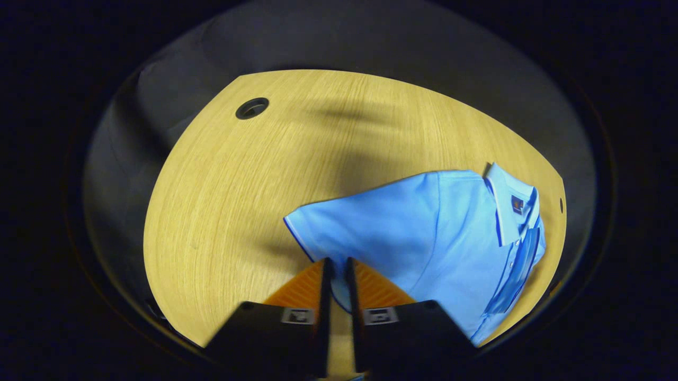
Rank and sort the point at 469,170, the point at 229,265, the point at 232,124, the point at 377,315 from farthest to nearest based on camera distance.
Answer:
the point at 232,124 → the point at 469,170 → the point at 229,265 → the point at 377,315

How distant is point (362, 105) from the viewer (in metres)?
0.21

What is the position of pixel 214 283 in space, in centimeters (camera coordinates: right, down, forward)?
(-14.9, 12.1, 13.3)

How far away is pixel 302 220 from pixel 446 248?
5.85 inches

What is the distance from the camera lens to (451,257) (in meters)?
0.14

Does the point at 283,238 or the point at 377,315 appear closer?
the point at 377,315

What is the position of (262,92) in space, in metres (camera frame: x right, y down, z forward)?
(-0.136, -0.206, 0.224)

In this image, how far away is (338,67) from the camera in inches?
8.87

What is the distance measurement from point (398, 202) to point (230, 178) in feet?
0.63

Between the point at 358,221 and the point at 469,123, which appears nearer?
the point at 358,221

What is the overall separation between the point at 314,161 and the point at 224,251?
0.506ft

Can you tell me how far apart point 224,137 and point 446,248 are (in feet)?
1.07

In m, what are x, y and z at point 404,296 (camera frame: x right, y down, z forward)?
(0.040, 0.071, 0.081)

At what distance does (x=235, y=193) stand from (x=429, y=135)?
254 millimetres

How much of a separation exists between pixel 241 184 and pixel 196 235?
10.1 centimetres

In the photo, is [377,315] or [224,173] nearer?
[377,315]

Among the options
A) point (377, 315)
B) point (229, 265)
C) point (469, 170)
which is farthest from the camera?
point (469, 170)

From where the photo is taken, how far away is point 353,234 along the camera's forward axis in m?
0.15

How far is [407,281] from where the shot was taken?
0.13 metres

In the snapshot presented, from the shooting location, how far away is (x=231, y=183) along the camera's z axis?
171 mm

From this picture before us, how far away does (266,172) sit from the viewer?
6.87 inches

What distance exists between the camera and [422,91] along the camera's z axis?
22.1 centimetres

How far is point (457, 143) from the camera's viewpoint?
18.7cm
